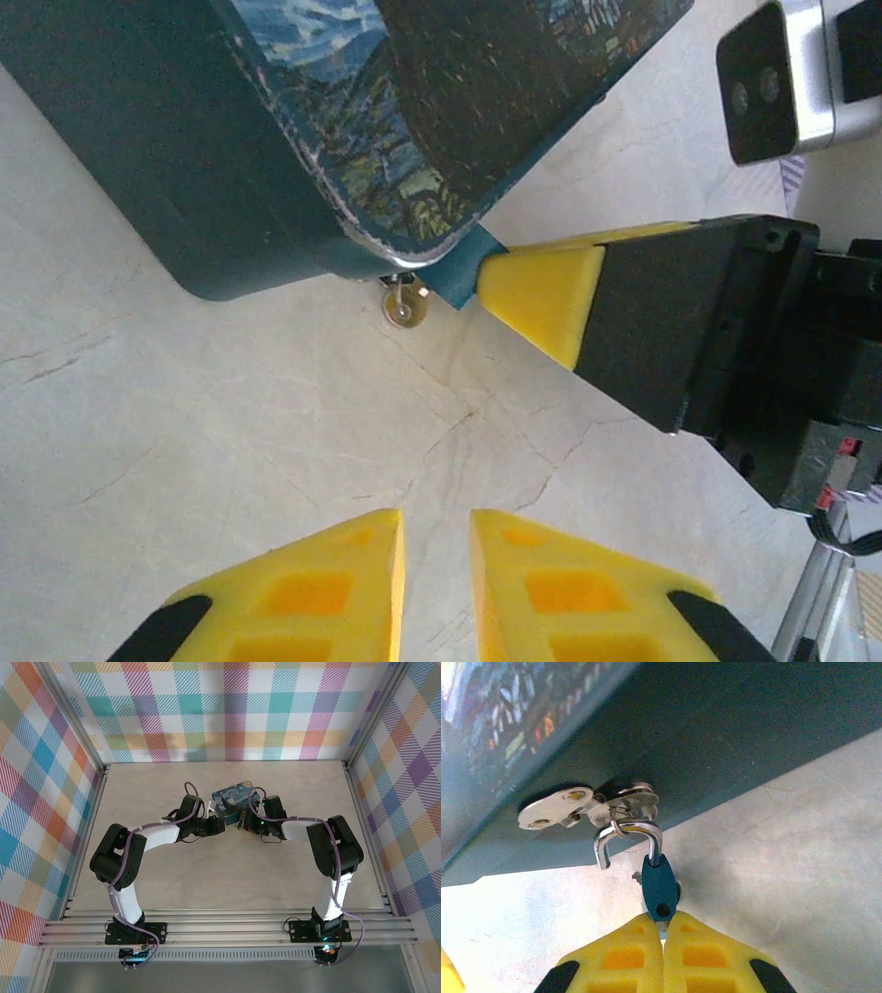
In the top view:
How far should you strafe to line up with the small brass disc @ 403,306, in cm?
left by 1.0 cm
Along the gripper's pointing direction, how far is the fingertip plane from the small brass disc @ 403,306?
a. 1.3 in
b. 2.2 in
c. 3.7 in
c
